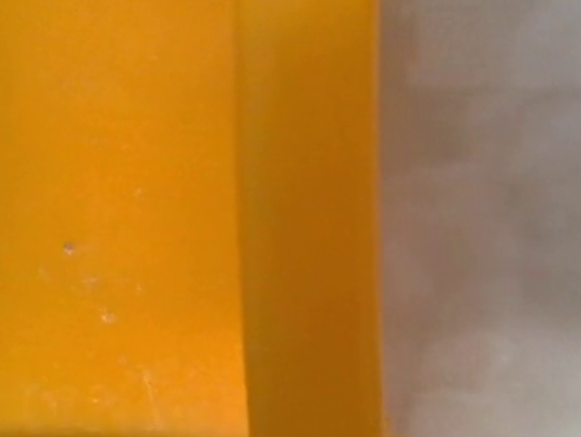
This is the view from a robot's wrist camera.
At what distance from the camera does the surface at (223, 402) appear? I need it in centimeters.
The camera is separated from the surface at (223, 402) by 12.4 cm.
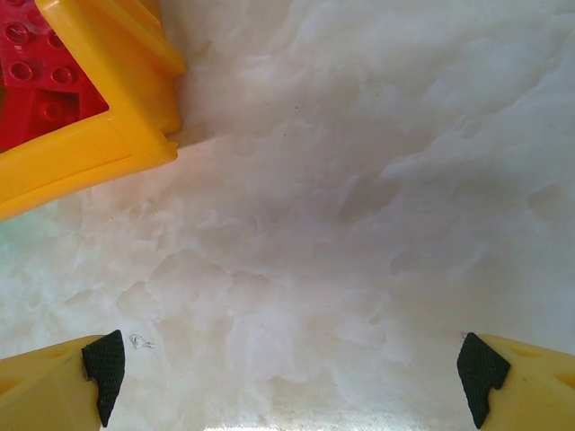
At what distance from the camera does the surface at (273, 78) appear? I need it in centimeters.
The camera is separated from the surface at (273, 78) by 16.7 cm.
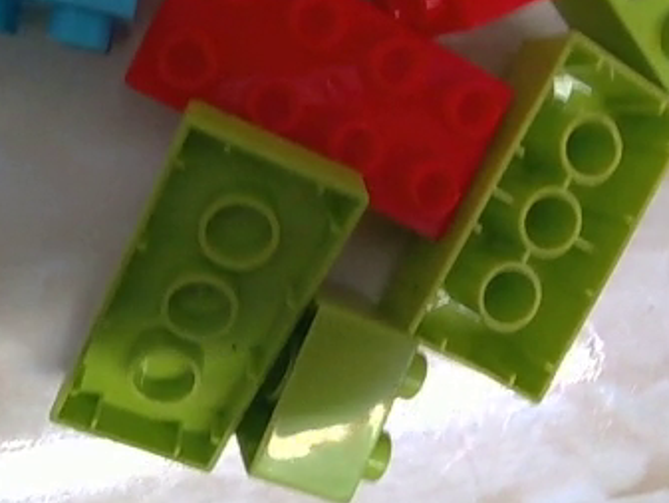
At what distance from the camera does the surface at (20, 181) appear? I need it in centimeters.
The camera is separated from the surface at (20, 181) by 14.3 cm.
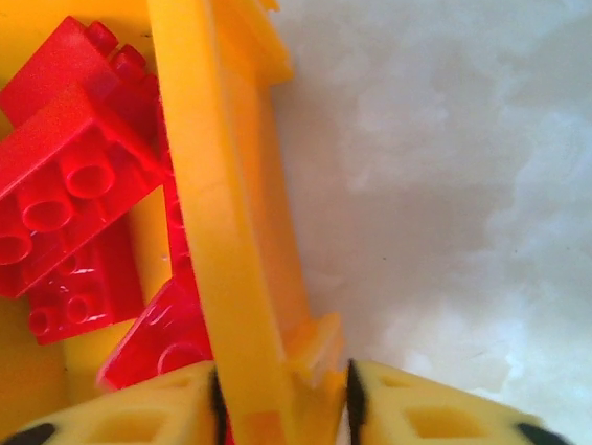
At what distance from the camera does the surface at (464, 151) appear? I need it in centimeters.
The camera is separated from the surface at (464, 151) by 12.9 cm.
